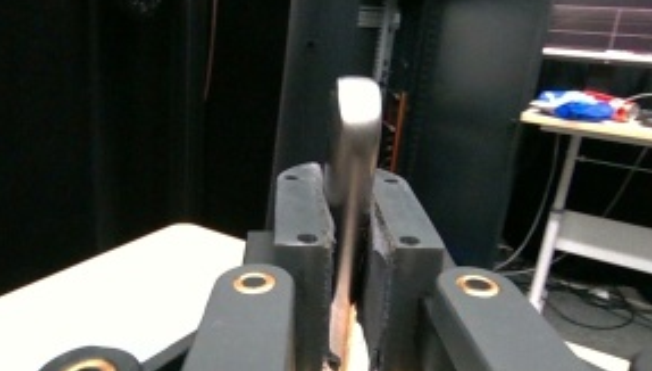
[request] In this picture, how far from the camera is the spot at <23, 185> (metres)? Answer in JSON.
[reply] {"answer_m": 1.287}
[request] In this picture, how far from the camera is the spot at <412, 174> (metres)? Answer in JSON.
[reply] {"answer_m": 2.094}
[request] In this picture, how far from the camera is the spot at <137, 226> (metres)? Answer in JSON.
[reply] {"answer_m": 1.589}
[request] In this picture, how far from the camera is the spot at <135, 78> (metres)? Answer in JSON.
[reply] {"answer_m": 1.448}
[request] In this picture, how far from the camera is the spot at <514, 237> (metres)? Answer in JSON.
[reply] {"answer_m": 2.010}
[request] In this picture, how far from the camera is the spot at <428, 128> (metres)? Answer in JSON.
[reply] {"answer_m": 1.985}
